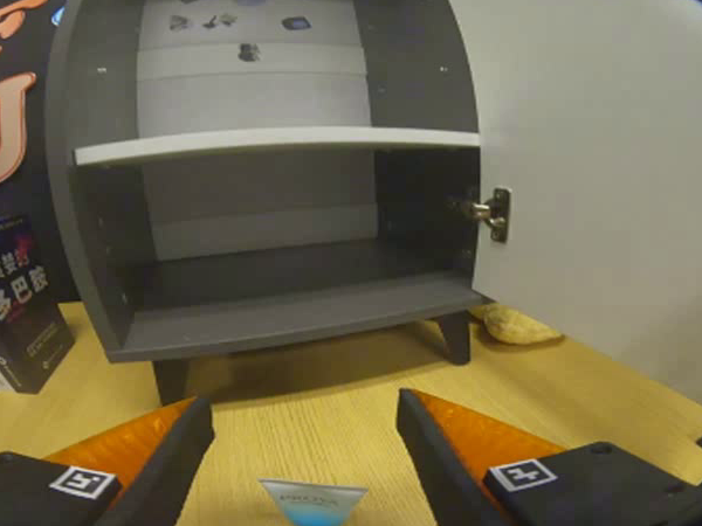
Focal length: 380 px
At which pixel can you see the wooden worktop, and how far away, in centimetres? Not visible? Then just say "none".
x=294, y=399, 38.3 cm
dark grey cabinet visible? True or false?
true
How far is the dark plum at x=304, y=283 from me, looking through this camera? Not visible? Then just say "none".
none
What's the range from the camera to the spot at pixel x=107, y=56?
around 29.1 cm
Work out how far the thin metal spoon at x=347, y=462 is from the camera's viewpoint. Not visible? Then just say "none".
none
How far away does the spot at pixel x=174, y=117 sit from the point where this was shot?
around 49.3 cm
